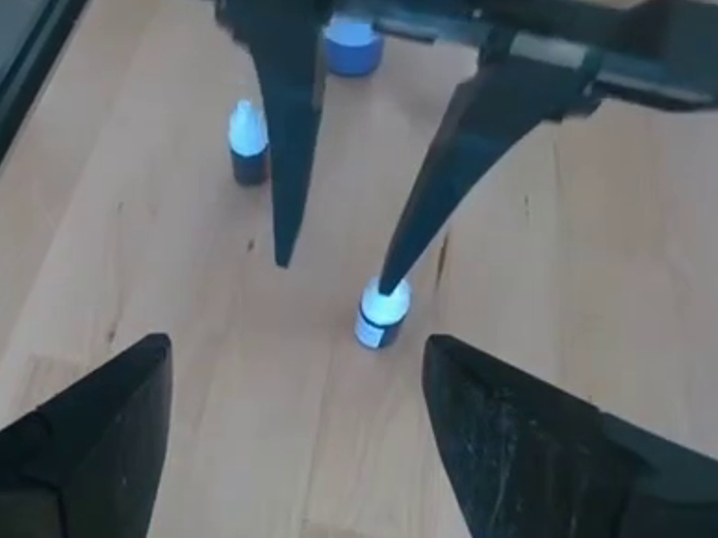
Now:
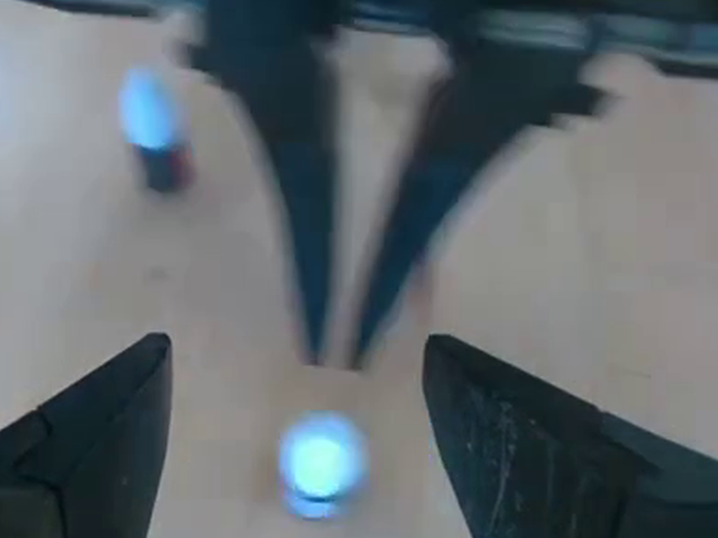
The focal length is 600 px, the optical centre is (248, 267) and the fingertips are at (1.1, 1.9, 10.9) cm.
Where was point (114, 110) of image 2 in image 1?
[224, 125]
